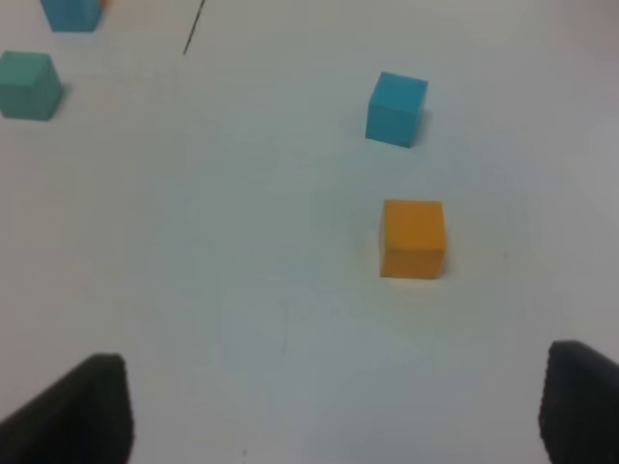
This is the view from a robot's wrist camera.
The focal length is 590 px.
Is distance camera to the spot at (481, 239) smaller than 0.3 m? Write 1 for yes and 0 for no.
0
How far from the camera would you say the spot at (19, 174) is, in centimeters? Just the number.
47.8
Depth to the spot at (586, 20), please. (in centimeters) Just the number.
61.5
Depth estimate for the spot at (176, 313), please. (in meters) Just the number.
0.401
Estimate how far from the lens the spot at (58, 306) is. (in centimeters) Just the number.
40.3
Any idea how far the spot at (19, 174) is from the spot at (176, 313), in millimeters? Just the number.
191
